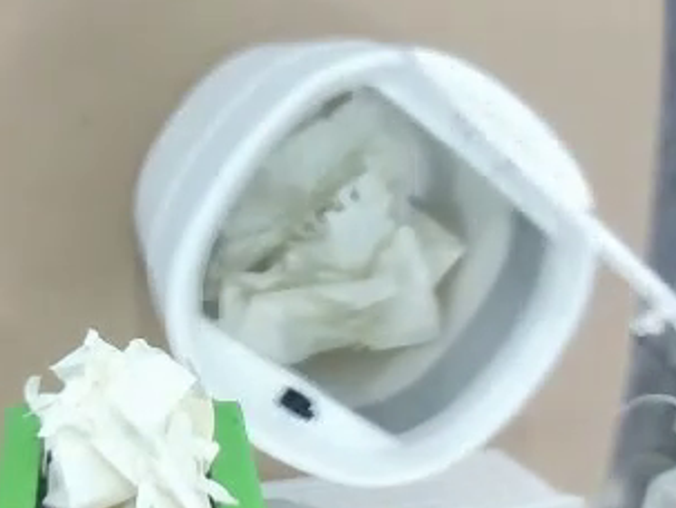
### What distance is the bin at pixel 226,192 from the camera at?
22.4 centimetres.

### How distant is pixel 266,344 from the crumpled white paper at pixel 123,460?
19.5 centimetres.

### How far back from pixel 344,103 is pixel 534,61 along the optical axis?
10.1 centimetres.

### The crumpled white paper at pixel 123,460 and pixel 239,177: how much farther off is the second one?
9.8 centimetres.

